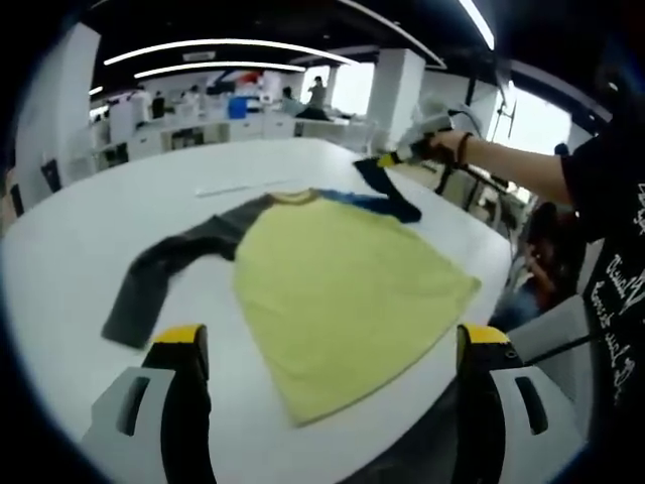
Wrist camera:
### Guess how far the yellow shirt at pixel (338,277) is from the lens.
I'd estimate 0.308 metres.

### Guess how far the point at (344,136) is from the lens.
I'd estimate 2.486 metres.

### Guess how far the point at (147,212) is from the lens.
I'd estimate 0.357 metres.

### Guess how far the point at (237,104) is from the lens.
I'd estimate 1.903 metres.

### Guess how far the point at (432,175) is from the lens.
I'd estimate 4.219 metres.

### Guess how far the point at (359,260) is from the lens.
I'd estimate 0.348 metres.

